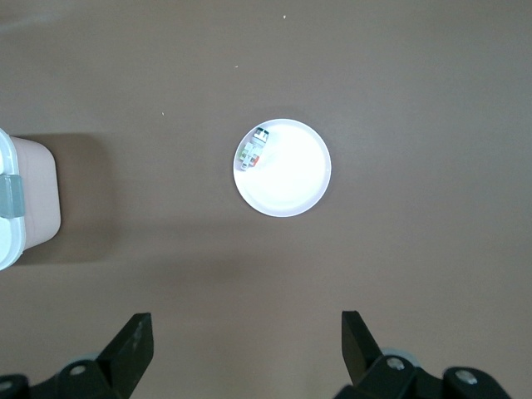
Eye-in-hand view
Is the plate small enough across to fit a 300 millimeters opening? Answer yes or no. Yes
